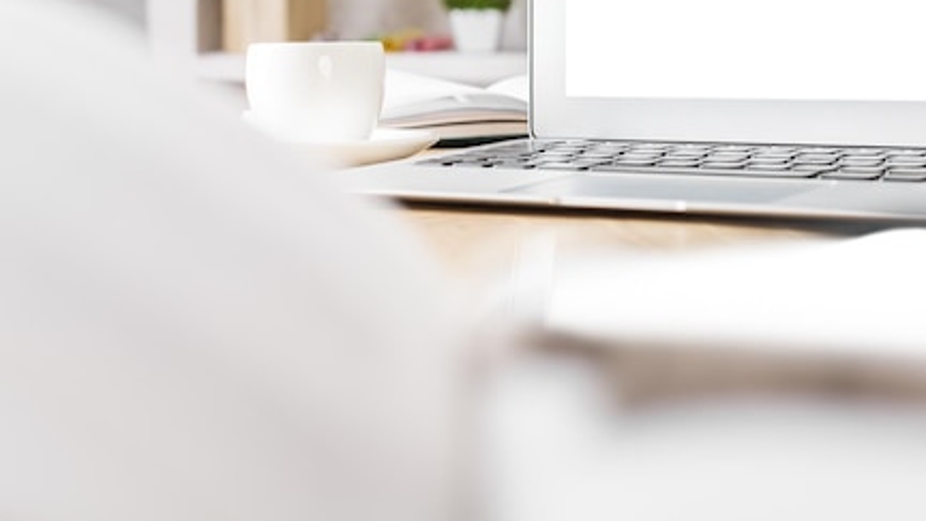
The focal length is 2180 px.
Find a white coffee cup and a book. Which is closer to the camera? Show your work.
White coffee cup: at (316, 88), depth ~ 126.5 cm
Book: at (455, 106), depth ~ 142.9 cm
Compare the depths: 126.5 < 142.9
Closer: white coffee cup
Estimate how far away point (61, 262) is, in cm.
57.1
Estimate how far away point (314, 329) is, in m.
0.578
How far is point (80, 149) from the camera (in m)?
0.578
